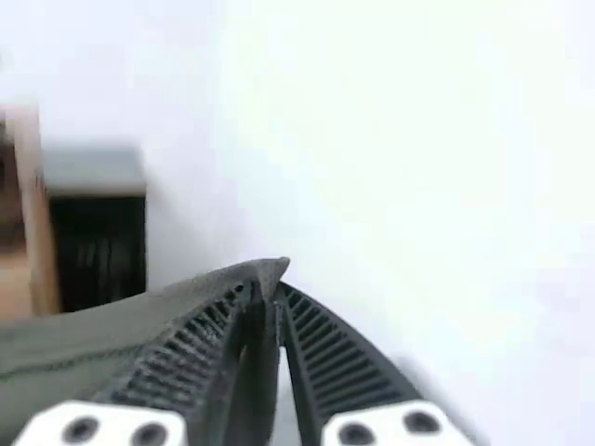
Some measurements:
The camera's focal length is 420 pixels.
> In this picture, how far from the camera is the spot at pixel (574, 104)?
14.2 inches.
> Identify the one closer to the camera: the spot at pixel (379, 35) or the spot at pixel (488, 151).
The spot at pixel (488, 151).
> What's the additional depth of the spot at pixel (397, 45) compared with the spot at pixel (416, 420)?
17.1 inches.
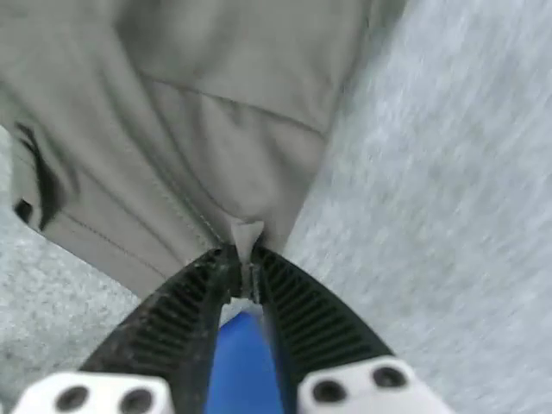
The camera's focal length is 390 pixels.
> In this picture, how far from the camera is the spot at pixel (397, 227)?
9.6 inches.
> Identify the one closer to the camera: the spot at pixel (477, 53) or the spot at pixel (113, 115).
The spot at pixel (113, 115).
